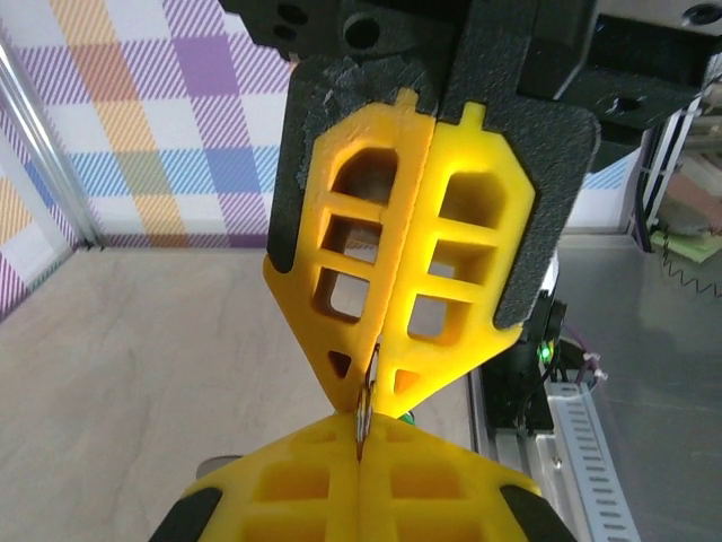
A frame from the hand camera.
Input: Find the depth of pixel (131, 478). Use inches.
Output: 18.5 inches.
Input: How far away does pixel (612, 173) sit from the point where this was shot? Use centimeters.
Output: 70.8 centimeters.
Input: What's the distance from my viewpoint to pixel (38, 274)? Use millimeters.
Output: 800 millimeters.
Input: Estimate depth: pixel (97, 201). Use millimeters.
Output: 873 millimeters.
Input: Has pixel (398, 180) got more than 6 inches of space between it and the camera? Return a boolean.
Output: False
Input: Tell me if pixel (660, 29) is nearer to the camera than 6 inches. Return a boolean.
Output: True
